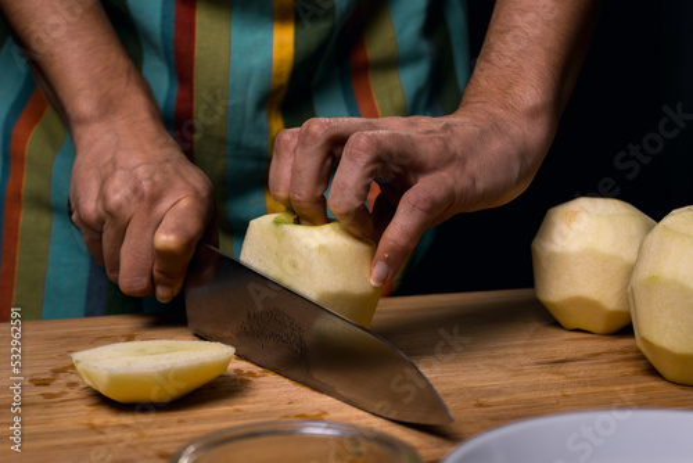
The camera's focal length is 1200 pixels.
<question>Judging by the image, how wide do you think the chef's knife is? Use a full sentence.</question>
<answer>The real width of the chef's knife is roughly 40 mm.</answer>
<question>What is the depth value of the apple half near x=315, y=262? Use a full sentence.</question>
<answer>The range from the camera to the apple half near x=315, y=262 is 636 mm.</answer>
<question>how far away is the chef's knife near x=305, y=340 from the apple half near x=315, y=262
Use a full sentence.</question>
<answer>The distance of the apple half near x=315, y=262 from the chef's knife near x=305, y=340 is about 43 mm.</answer>
